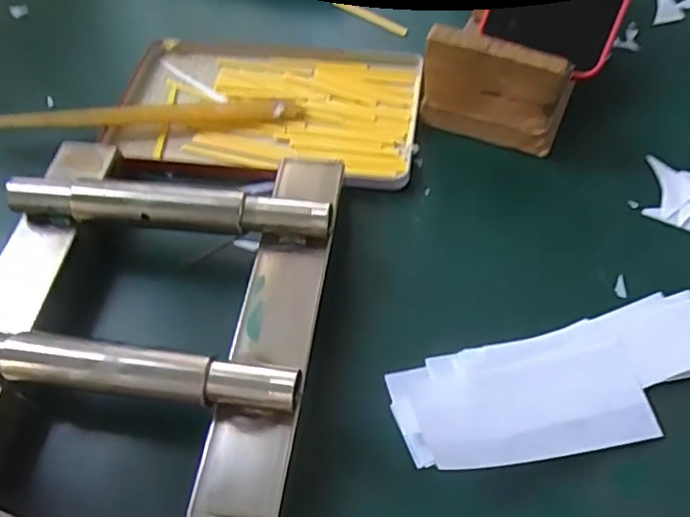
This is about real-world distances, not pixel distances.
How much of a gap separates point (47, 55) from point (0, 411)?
360 millimetres

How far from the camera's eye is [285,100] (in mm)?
404

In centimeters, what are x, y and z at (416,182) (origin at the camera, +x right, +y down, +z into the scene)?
(4.4, -4.7, 36.5)

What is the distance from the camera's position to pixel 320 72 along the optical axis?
42.3 centimetres

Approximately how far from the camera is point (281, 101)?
1.307 feet

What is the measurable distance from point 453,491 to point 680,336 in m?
0.135

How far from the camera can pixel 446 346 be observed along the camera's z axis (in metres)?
0.311

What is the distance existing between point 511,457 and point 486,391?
0.107 ft

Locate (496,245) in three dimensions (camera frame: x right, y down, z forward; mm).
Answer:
(87, -7, 342)

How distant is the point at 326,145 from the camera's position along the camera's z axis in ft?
1.252

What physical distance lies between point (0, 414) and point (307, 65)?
0.954 ft

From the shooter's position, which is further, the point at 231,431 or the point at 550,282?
the point at 550,282

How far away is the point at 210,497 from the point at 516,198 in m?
0.234

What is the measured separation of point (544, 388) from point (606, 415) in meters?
0.029

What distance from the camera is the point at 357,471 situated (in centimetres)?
27.9

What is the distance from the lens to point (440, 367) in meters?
0.295

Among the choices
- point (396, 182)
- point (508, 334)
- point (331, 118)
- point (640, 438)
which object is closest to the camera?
point (640, 438)

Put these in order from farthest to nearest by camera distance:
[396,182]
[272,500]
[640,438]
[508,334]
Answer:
[396,182]
[508,334]
[640,438]
[272,500]

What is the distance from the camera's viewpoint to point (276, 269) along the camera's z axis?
30.7cm

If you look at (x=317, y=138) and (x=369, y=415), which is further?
(x=317, y=138)

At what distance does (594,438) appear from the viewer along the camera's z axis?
0.272m

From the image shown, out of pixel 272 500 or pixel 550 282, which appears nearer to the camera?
pixel 272 500

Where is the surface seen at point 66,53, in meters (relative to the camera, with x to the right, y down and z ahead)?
(-0.250, -0.185, 0.535)
